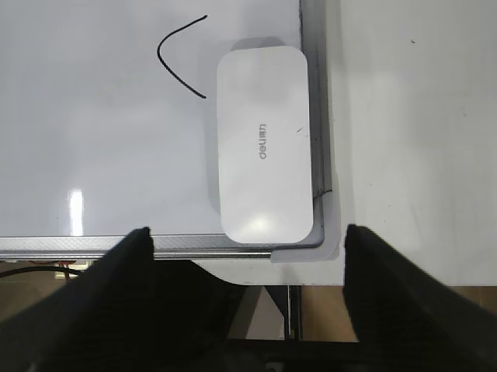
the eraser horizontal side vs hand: right
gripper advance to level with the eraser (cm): 12
